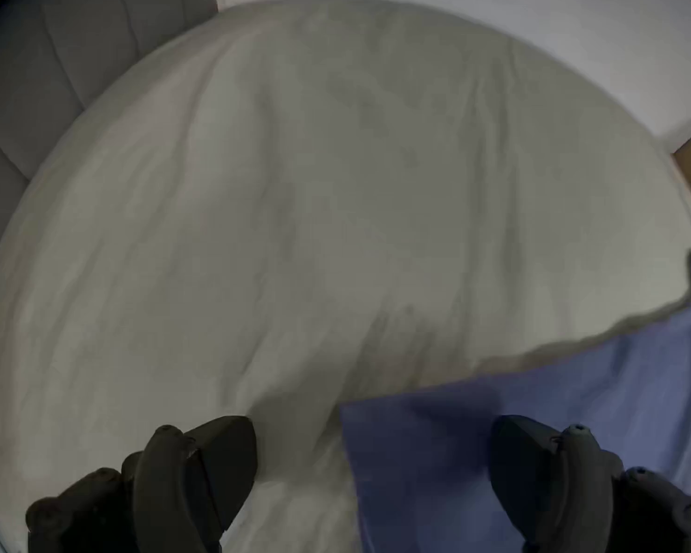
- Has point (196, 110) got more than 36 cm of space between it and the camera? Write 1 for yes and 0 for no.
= 0
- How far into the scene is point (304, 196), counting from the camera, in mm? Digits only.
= 115
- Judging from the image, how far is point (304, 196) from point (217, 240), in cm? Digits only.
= 4
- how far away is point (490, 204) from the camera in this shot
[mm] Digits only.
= 119
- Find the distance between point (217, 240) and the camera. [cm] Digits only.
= 11
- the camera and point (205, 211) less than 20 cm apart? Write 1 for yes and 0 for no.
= 1
